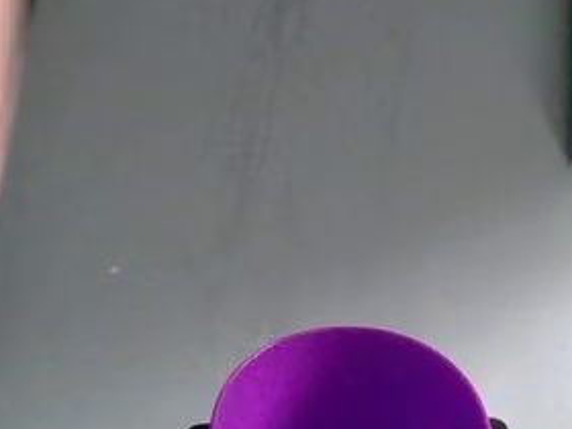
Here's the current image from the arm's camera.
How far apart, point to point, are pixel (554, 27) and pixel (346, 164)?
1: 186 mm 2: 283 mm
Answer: 2
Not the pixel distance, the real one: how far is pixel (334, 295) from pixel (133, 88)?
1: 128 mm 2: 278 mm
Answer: 2
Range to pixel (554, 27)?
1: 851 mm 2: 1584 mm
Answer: 1
